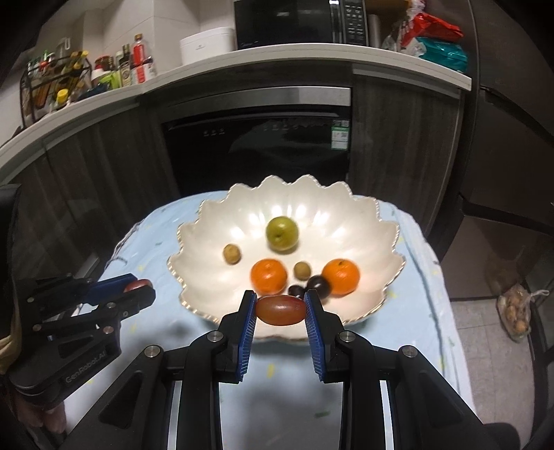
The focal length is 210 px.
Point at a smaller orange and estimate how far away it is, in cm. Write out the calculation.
Location: (341, 274)
Opposite edges: (333, 259), (351, 292)
Apparent size = √((351 - 333)² + (292 - 259)²) = 38 px
Actual size ≈ 4.3 cm
Depth = focal length · actual size / apparent size = 210 · 4.3 / 38 = 23.8 cm
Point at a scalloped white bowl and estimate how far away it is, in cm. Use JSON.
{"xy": [339, 225], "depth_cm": 32.3}
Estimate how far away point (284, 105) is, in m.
0.48
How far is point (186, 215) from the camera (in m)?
0.41
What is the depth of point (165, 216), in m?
0.42
